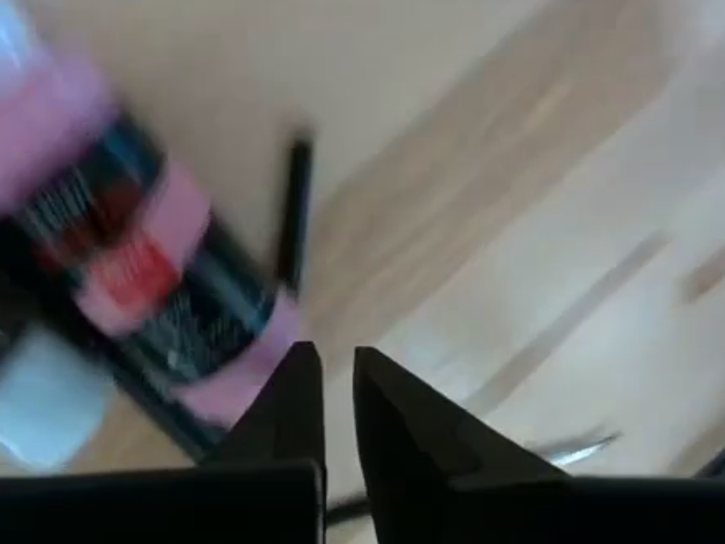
Q: From the camera, how far is the small pink bottle seen at (121, 257) (inches)? Reply in plain English.
A: Relative to the camera, the small pink bottle seen at (121, 257) sits at a depth of 3.4 inches.
Q: What is the true 3D distance from the small pink bottle seen at (121, 257) to point (287, 203) (inches)? Reply in plain English.
A: The direct distance between the small pink bottle seen at (121, 257) and point (287, 203) works out to 2.0 inches.
Q: What's the spatial distance between point (437, 295) and point (107, 234) (inches)? Reply in plain English.
A: Taking depth into account, point (437, 295) and point (107, 234) are 4.0 inches apart.
Q: What is the depth value of point (28, 409) (inches)? Reply in plain English.
A: The camera is separated from point (28, 409) by 3.7 inches.
Q: Which of point (107, 234) and point (562, 12) is at the front, depth-wise? Reply in plain English.
A: Measured from the camera, the closer of point (107, 234) and point (562, 12) is point (107, 234).
Q: Which has the larger depth value, point (27, 155) or point (287, 203)? Reply in plain English.
A: Between point (27, 155) and point (287, 203), the more distant from the lens is point (287, 203).
